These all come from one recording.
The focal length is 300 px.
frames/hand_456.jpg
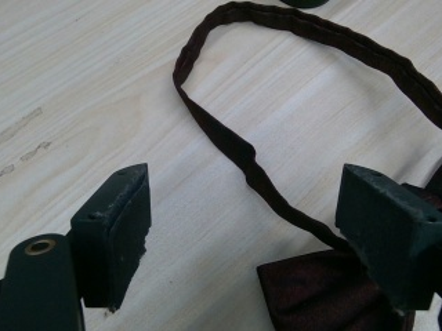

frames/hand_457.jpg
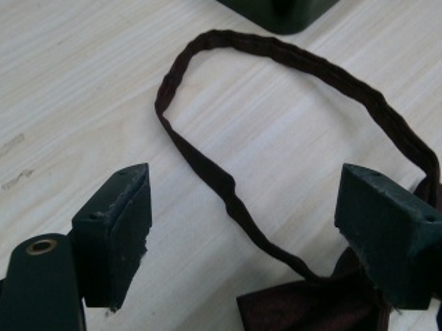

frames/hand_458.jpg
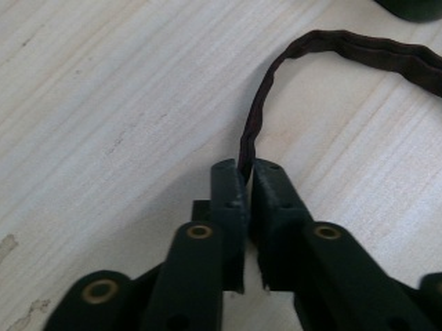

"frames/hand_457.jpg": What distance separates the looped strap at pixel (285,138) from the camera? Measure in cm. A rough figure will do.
about 17 centimetres

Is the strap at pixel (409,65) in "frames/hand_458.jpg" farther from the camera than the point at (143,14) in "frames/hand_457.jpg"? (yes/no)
no

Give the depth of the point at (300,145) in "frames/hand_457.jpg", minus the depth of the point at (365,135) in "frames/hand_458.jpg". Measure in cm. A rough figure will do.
5 centimetres

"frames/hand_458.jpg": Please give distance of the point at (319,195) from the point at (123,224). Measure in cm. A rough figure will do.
about 7 centimetres

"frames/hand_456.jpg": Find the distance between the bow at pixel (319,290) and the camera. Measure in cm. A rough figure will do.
about 12 centimetres

